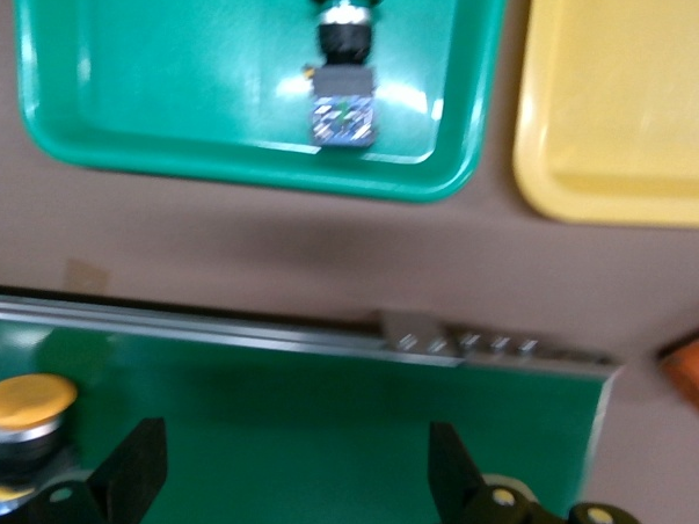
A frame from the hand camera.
[request] camera frame (x right, y up, z backward): where is the yellow button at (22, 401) relative to the fingertip point, in millimeters?
[reply] (-138, -4, -50)
